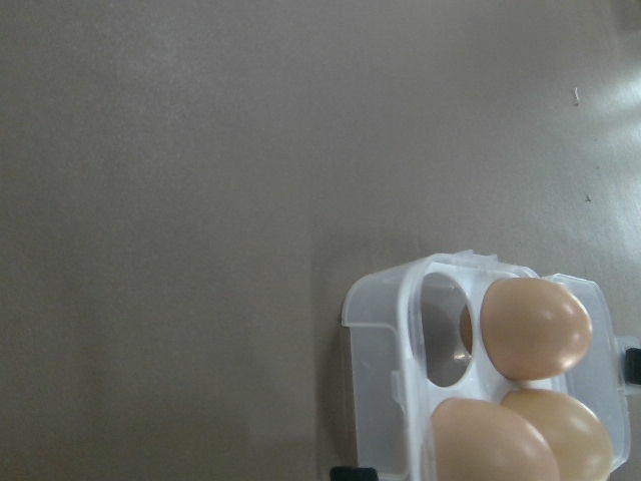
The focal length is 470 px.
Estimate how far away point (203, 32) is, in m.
0.168
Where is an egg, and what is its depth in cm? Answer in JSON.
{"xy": [484, 443], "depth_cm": 14.1}
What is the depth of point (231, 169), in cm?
16.3
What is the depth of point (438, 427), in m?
0.149
